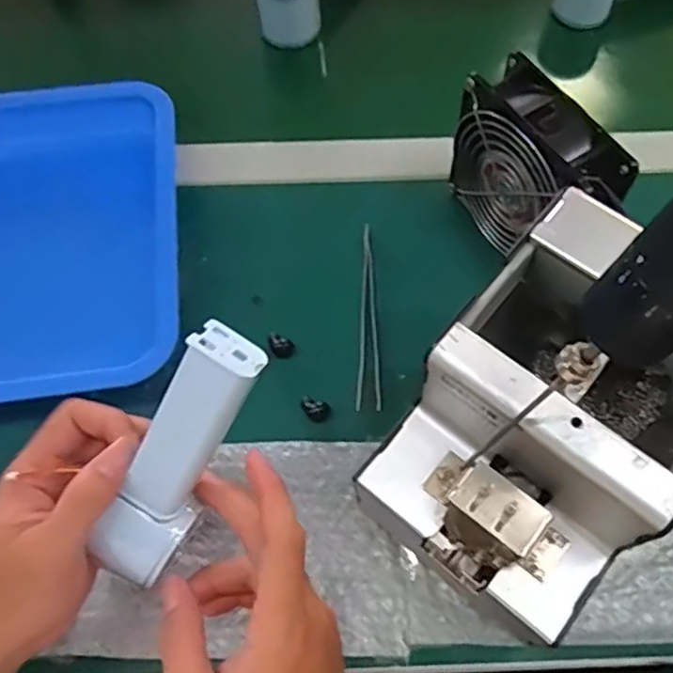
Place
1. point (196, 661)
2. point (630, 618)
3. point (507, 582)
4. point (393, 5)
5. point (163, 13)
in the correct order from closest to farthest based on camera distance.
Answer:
point (196, 661) → point (507, 582) → point (630, 618) → point (393, 5) → point (163, 13)

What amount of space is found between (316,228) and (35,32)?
2.697ft

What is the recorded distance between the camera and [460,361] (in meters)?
0.293

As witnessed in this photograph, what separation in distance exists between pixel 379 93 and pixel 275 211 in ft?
1.111

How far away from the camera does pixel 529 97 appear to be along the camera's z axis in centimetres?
42.2

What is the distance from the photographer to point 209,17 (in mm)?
1114

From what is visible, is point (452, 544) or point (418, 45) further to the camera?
point (418, 45)

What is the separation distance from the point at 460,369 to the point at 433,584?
16.6cm

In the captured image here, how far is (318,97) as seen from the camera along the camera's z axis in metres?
0.716

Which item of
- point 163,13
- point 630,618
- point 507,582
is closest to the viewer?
point 507,582

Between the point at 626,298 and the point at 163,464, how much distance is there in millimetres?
215

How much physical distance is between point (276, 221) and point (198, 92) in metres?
0.842

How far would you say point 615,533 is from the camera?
1.035ft

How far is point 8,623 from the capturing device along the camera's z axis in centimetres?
30.8

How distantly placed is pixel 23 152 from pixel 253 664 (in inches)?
18.80

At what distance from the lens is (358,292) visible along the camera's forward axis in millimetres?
470

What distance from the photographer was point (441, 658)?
372 mm

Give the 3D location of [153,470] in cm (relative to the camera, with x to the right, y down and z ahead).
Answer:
(-8.5, 6.3, 31.0)

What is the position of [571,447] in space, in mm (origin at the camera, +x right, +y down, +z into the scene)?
(101, 48, 275)

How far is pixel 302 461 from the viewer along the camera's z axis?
0.418 meters

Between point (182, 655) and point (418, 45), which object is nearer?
point (182, 655)

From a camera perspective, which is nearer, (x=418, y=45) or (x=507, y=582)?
(x=507, y=582)

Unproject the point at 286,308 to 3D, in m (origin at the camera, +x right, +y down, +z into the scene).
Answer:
(-0.036, -0.020, 0.479)
